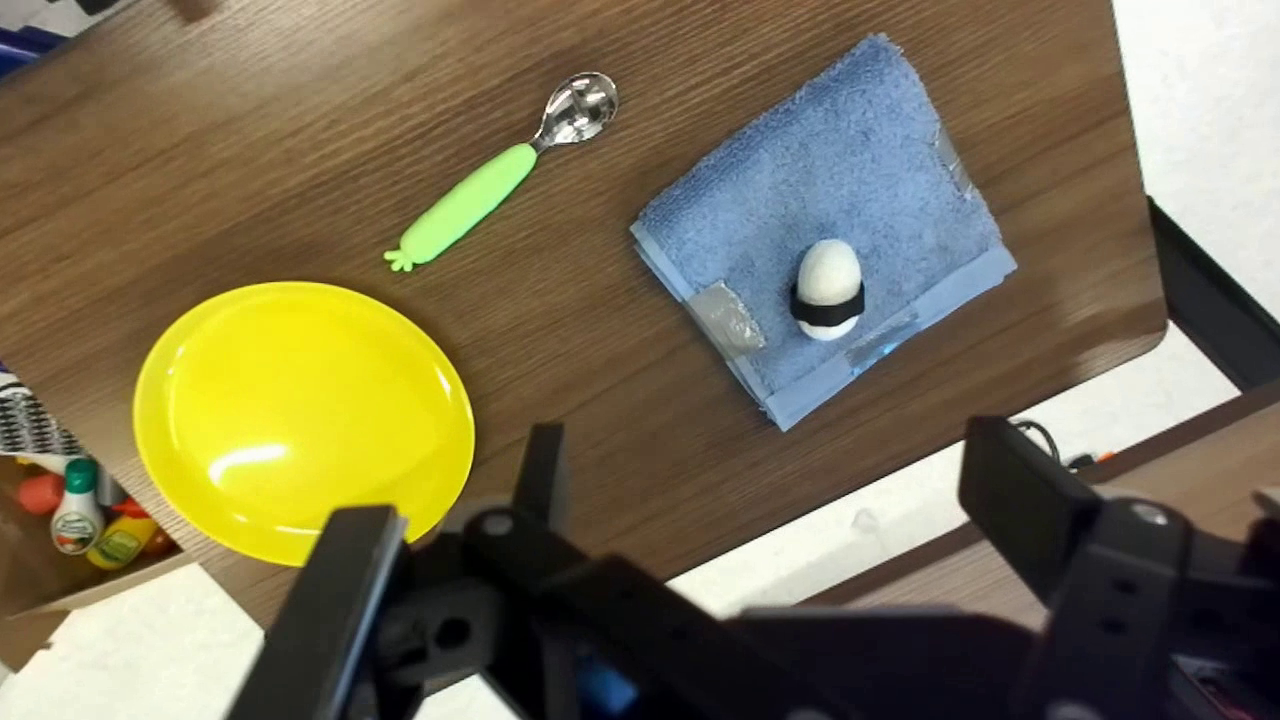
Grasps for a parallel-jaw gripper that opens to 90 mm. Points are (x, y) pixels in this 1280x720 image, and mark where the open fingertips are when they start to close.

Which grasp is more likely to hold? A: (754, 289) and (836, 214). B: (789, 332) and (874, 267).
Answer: B

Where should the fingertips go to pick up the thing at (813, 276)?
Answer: [[774, 279], [874, 290]]

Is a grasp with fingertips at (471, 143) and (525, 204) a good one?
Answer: Yes

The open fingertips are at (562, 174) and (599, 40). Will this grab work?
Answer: Yes

